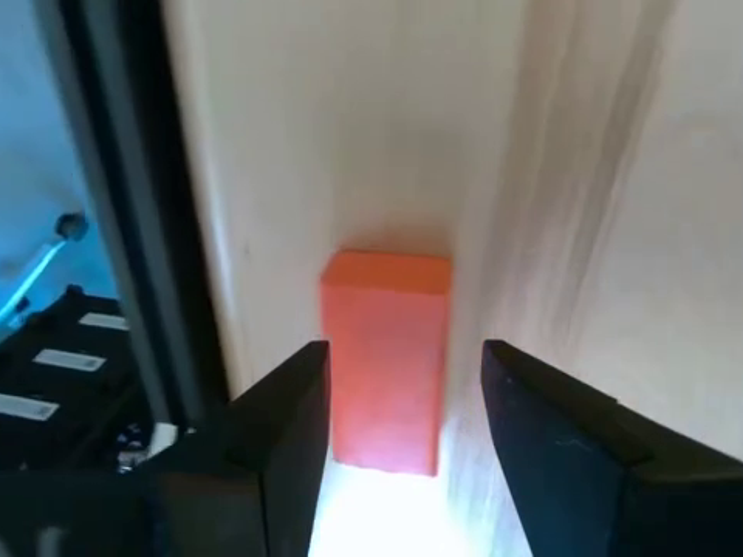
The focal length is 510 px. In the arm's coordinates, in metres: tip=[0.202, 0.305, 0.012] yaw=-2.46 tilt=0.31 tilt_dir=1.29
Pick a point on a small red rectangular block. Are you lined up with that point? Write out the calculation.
Small red rectangular block: at (386, 291)
Spot straight below the gripper: (416, 361)
Offset right in the image ≈ -0.008 m
Offset up in the image ≈ 0.016 m
Image right, in the arm's axes = (cos(yaw), sin(yaw)) = (cos(-2.46), sin(-2.46)) = (-0.777, -0.630)
Image up, in the arm's axes = (-sin(yaw), cos(yaw)) = (0.630, -0.777)
Move = offset right · image right + offset up · image up = -0.008 · (-0.777, -0.630) + 0.016 · (0.630, -0.777) = (0.016, -0.007) m
New position = tip + move = (0.202, 0.305) + (0.016, -0.007) = (0.218, 0.298) m
Length of the move = √(0.016² + (-0.007)²) = 0.017 m
Lined up (within 0.02 m)? 0.017 < 0.02, so yes
